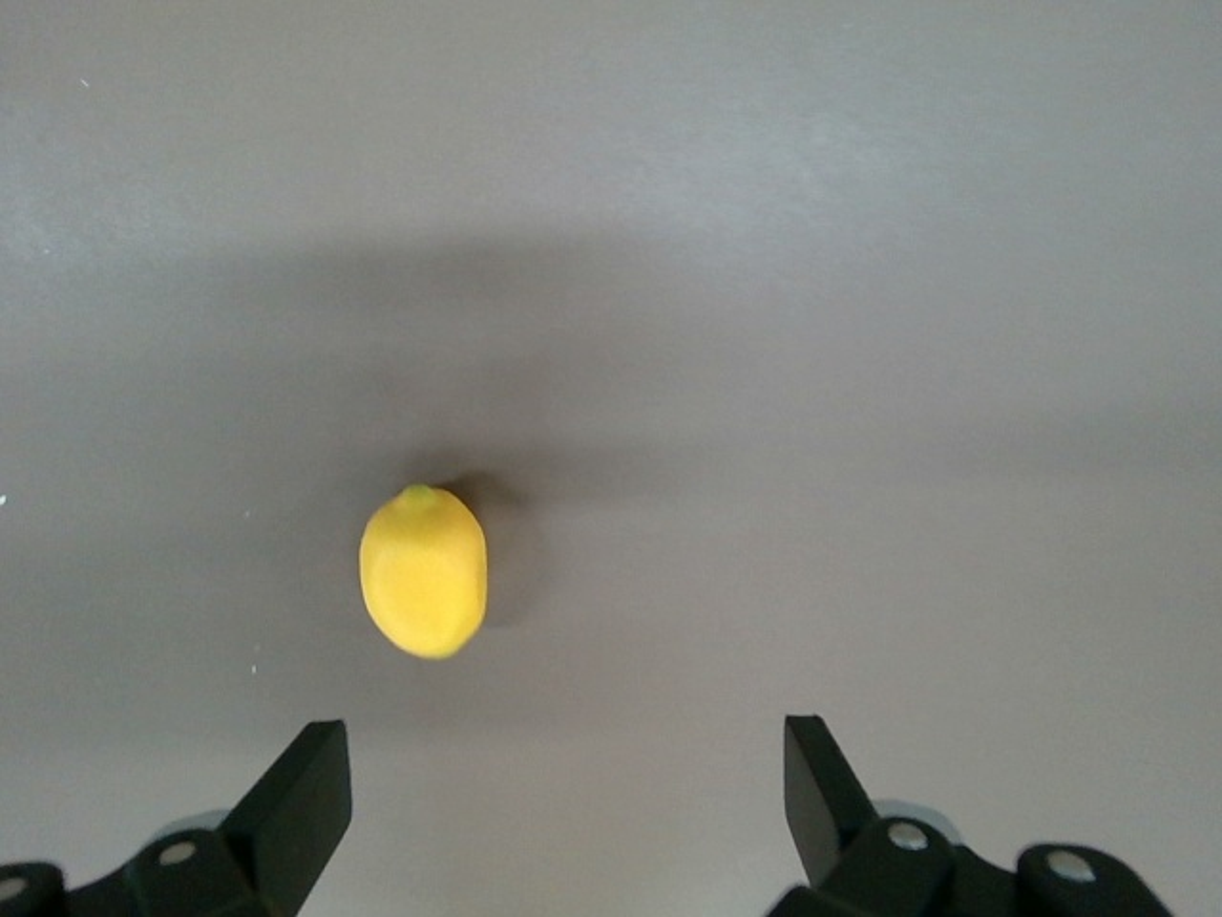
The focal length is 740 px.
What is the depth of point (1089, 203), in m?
0.343
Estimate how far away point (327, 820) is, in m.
0.137
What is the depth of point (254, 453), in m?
0.385
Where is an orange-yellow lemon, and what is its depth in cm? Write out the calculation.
Location: (424, 570)
Edges: (423, 486), (423, 658)
Span in pixels = 658 − 486 = 172 px
Real span ≈ 8.5 cm
Distance from the camera = focal length × real span / span in pixels = 740 × 8.5 / 172 = 36.6 cm
